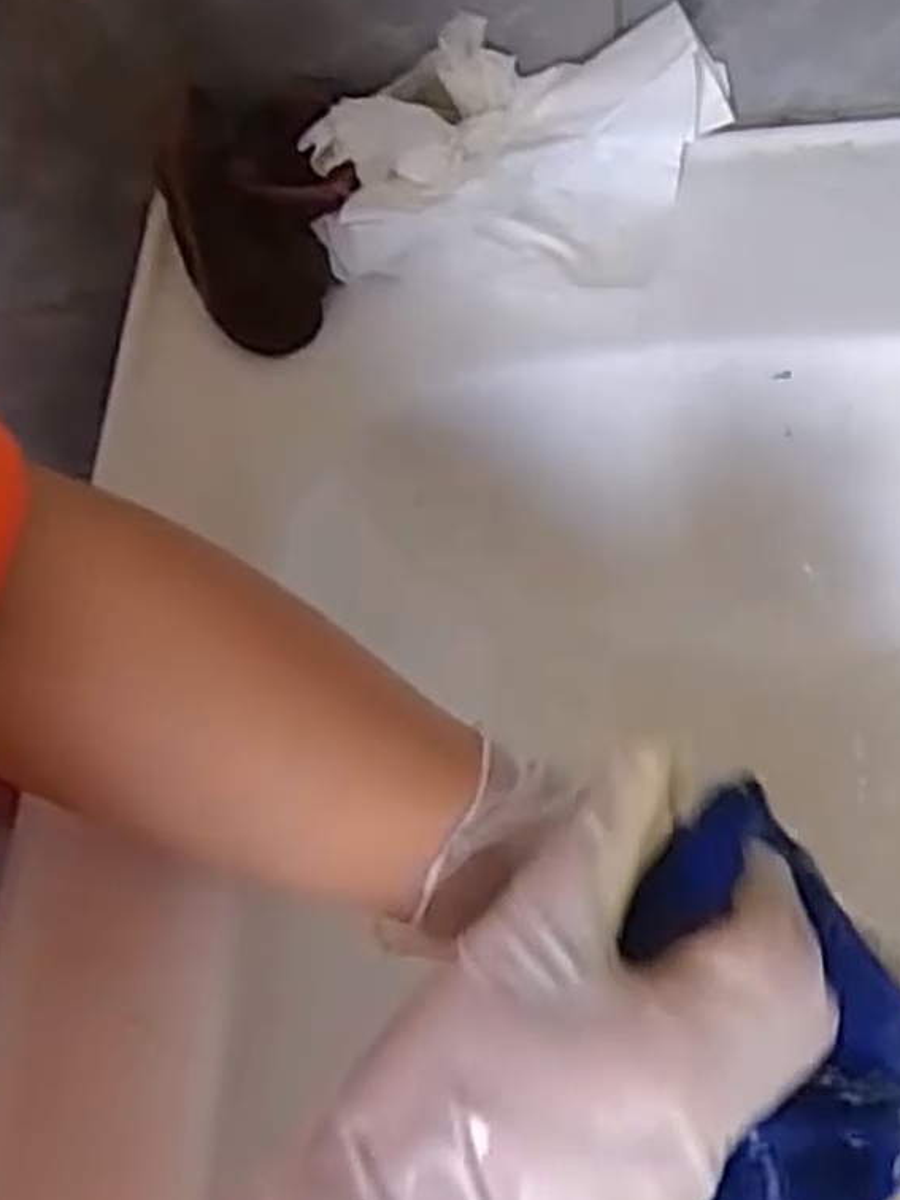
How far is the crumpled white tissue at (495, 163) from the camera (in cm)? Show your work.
Endpoints: (306, 149), (735, 121)
Real span ~ 17.4 cm
Apparent span = sqrt((735 - 306)**2 + (149 - 121)**2) = 430 px
Focal length ~ 1220 px
Depth = focal length * real span / apparent span = 1220 * 17.4 / 430 = 49.4 cm
